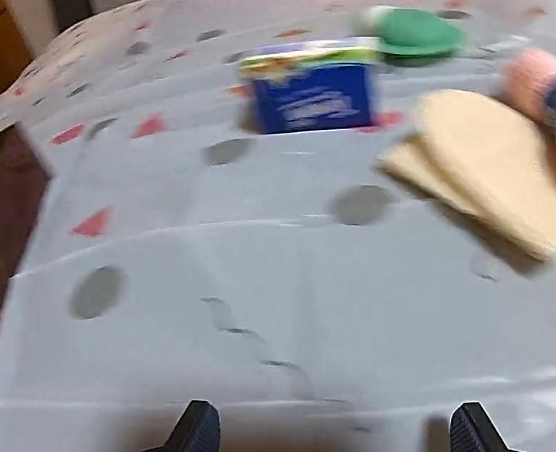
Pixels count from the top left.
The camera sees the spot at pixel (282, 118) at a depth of 26 centimeters.
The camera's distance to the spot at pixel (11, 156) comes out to 27 centimeters.
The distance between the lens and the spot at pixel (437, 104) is 21 centimeters.
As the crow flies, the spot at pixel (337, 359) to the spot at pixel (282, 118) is 16 centimeters.
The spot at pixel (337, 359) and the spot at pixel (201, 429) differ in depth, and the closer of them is the spot at pixel (201, 429).
